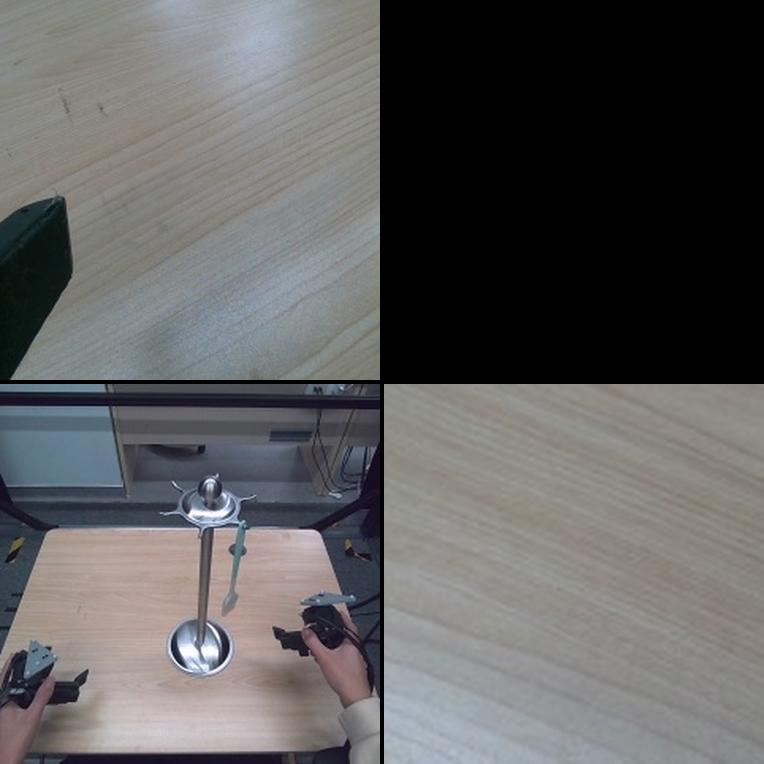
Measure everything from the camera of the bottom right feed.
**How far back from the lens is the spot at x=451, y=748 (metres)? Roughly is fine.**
roughly 0.19 m

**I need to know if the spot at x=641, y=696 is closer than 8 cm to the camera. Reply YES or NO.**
NO

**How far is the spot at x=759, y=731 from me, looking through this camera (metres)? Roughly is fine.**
roughly 0.19 m

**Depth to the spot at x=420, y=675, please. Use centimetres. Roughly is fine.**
roughly 20 cm

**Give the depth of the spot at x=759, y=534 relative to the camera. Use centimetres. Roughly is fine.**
roughly 22 cm

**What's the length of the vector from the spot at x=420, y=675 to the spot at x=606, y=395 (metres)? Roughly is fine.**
roughly 0.11 m

